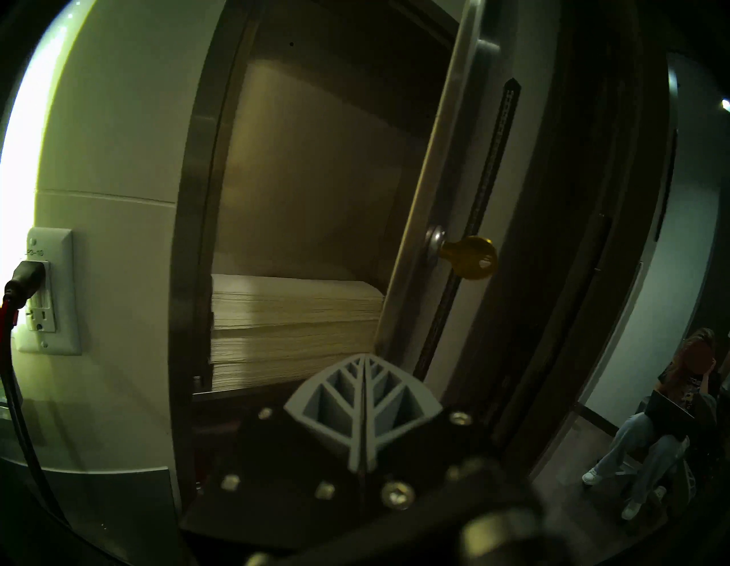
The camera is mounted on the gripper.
pixel (600,245) → pixel (186,350) length (centimetres) = 57.8
pixel (613,261) → pixel (578,436) length (centimetres) = 245.4
pixel (523,188) → pixel (186,276) length (centimetres) = 57.3
sensor-to-pixel (598,312) distance (centimetres) = 34.5
